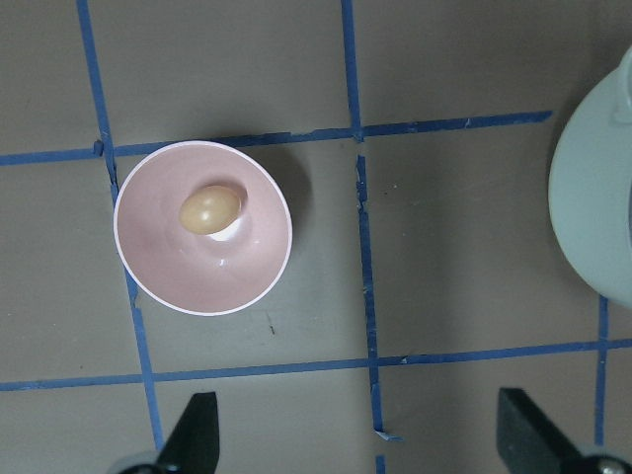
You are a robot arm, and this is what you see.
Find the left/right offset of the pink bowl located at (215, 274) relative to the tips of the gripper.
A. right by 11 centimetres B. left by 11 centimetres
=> B
